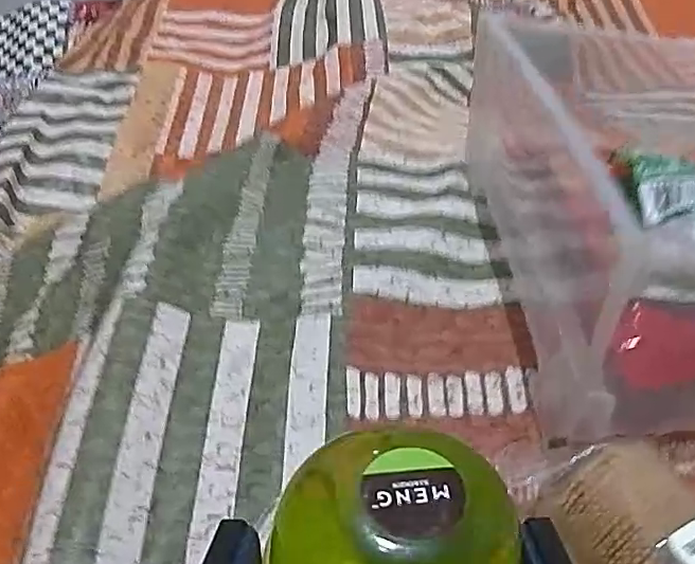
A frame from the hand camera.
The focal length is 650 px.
> Work out how far pixel <237, 121> is from the camera's viewpoint.
About 520 mm.
> Work out how far pixel <334, 67> is from the camera's viewpoint.
About 535 mm.
> Work out how far pixel <455, 347> is from the camera's viewpoint.
About 214 mm.
